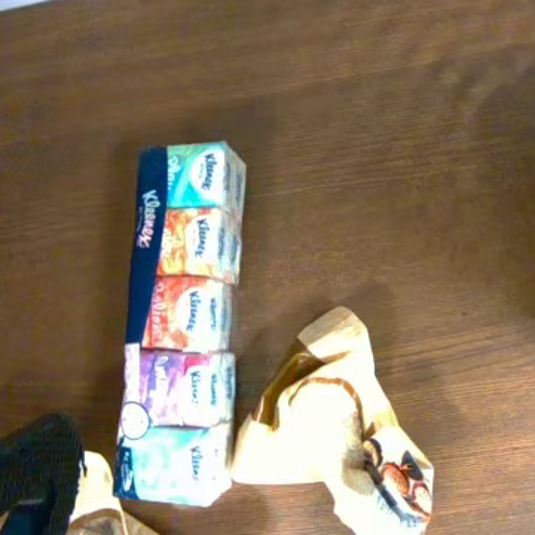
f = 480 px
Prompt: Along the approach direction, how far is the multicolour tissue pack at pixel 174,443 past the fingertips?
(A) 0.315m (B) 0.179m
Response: (B)

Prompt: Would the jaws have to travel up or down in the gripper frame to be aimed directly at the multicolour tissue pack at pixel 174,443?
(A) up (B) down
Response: (B)

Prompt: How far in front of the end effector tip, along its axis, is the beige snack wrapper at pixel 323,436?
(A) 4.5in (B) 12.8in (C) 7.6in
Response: (C)

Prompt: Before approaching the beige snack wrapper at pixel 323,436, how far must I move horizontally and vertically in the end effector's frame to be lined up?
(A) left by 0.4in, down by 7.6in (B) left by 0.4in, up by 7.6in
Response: (A)

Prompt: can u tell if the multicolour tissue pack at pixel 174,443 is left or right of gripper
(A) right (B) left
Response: (B)

